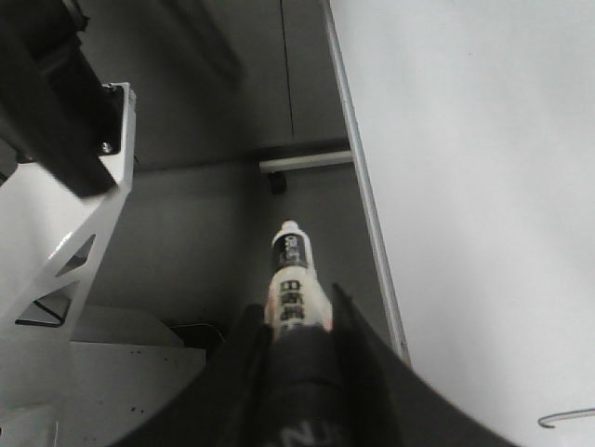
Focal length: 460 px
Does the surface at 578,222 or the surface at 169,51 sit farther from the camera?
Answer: the surface at 169,51
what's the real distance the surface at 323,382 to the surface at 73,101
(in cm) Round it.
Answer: about 39 cm
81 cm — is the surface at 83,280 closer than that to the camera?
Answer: yes
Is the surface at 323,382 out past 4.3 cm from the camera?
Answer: yes
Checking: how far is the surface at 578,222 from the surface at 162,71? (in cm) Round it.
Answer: about 85 cm
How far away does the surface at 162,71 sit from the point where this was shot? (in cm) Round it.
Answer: about 95 cm
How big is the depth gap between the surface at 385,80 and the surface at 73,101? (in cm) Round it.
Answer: about 9 cm
